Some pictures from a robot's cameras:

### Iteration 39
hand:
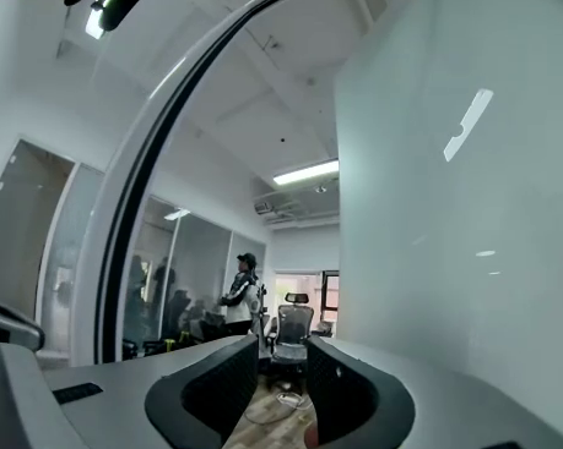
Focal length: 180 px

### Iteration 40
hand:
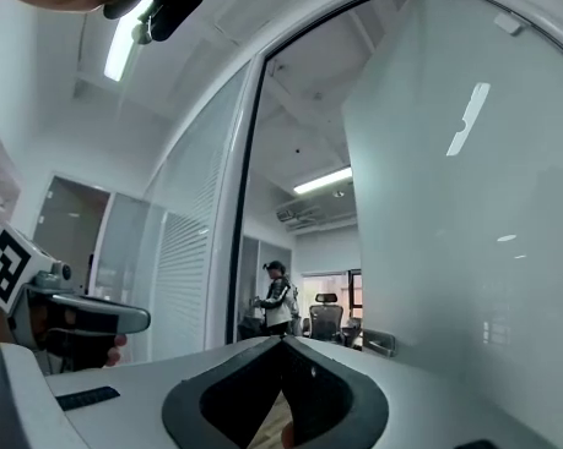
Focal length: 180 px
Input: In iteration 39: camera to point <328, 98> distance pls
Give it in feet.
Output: ~6.4 ft
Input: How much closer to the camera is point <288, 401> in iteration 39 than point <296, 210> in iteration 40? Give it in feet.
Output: 8.3 ft
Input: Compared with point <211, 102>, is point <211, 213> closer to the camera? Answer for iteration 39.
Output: No
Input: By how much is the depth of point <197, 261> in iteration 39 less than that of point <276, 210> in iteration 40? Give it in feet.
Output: 4.4 ft
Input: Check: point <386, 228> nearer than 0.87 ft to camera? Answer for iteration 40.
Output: No
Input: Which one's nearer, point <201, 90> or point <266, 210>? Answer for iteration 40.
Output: Point <201, 90>
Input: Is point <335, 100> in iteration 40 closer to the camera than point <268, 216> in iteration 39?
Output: Yes
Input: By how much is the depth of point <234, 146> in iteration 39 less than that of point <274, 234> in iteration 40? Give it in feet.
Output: 3.8 ft
